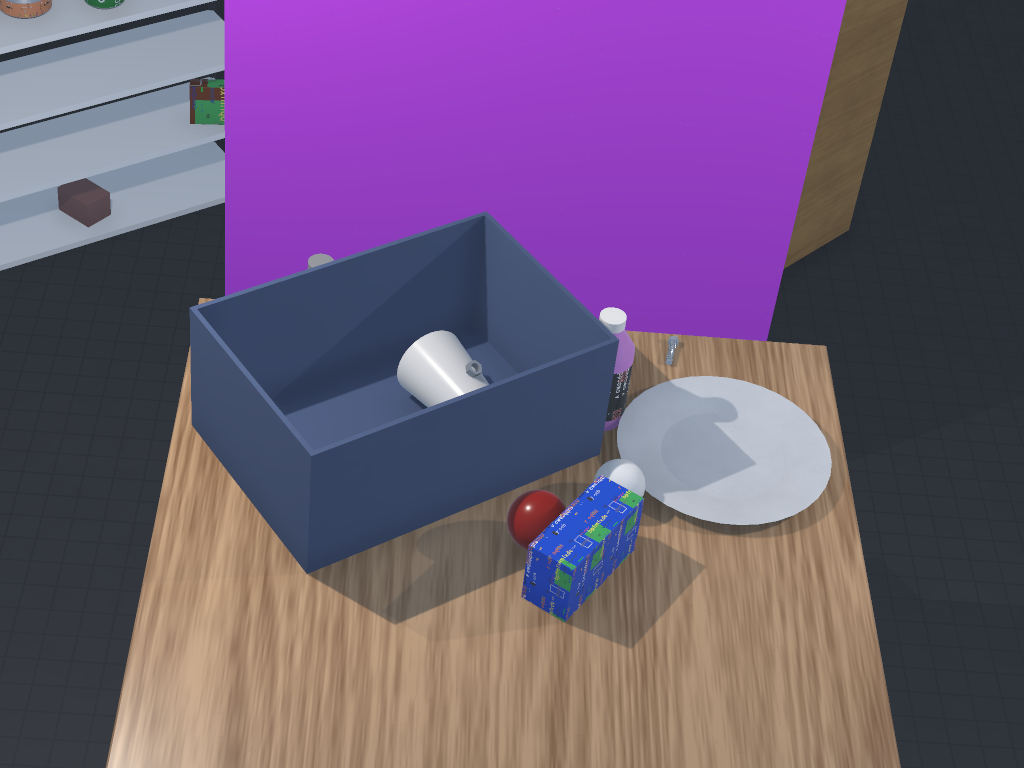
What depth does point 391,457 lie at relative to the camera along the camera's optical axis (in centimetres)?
201.4

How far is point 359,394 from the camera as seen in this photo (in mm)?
2264

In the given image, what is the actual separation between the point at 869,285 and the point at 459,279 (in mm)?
1446

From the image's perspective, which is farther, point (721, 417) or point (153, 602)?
point (721, 417)

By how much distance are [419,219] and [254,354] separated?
1.966ft

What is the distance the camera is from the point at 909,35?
4.25 meters

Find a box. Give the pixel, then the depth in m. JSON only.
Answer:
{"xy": [582, 548], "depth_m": 2.006}

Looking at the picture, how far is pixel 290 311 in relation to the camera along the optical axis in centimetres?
217.6

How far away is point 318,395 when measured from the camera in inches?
88.83

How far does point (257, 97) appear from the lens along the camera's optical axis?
8.527 ft

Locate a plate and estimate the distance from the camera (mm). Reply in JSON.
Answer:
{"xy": [725, 450], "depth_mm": 2250}

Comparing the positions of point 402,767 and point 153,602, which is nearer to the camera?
point 402,767

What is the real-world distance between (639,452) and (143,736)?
25.89 inches

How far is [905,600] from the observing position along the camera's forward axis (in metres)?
2.98

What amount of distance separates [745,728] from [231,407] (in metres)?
0.63

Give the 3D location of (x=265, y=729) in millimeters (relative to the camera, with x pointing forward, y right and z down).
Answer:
(1895, -237, 333)

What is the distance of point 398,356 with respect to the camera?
2.32 metres

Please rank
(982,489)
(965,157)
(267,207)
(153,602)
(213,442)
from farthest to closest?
(965,157) → (982,489) → (267,207) → (213,442) → (153,602)

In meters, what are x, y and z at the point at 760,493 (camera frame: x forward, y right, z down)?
(2.202, 0.278, 0.123)
